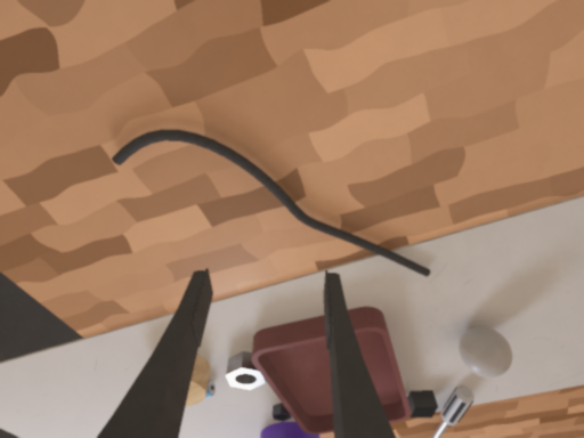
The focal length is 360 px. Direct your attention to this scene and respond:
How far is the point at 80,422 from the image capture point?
1.331 ft

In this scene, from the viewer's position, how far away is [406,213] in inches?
9.27

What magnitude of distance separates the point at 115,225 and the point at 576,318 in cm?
37.6

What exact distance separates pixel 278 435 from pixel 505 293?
0.948ft

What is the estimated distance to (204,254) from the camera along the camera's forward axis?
0.254 metres

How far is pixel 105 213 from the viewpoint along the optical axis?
0.757ft

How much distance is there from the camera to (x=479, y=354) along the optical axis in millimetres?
282

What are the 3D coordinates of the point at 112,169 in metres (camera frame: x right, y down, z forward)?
(-0.106, -0.029, 0.211)

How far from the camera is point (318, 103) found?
189 millimetres

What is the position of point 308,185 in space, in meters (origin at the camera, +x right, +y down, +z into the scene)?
(0.010, -0.021, 0.220)

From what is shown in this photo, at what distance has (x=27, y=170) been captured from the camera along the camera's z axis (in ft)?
0.690

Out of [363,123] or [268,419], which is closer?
[363,123]

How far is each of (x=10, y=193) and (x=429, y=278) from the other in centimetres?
28.9

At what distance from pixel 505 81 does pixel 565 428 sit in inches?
19.02

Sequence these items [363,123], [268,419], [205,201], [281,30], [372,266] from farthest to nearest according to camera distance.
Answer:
[268,419] → [372,266] → [205,201] → [363,123] → [281,30]

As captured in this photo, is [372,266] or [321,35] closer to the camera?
[321,35]

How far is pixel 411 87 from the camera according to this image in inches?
7.29
